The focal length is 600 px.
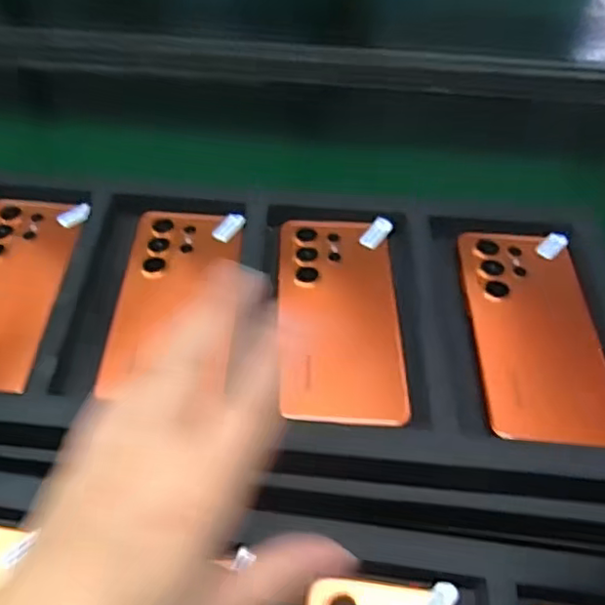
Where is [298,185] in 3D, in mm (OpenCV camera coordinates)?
(-17, -206, 1127)

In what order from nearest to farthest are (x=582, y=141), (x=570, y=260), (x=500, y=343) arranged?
(x=500, y=343)
(x=570, y=260)
(x=582, y=141)

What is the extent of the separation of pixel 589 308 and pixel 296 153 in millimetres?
775

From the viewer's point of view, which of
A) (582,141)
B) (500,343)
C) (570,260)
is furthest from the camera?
(582,141)

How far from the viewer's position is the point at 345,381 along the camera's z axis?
1.212 feet

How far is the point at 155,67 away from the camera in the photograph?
1210mm

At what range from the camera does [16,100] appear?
138.9 cm

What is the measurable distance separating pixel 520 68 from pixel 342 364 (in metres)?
0.848

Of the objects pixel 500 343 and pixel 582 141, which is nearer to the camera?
pixel 500 343

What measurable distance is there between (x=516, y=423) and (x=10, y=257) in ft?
1.153

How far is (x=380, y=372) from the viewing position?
375 mm

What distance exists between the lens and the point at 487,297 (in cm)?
42.5

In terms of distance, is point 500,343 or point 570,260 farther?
point 570,260

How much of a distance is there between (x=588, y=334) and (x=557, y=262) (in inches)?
2.36

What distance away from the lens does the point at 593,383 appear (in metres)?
0.390

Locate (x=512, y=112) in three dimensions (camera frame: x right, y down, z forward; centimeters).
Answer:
(32.1, -29.1, 103.3)

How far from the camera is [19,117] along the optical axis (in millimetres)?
1417

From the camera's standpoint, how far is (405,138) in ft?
3.572

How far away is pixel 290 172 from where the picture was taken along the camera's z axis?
3.714 ft

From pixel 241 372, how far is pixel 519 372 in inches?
9.62

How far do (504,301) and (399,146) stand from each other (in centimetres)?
72.0

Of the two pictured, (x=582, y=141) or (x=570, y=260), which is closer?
(x=570, y=260)

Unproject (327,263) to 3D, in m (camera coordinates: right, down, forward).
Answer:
(0.014, -0.025, 0.434)
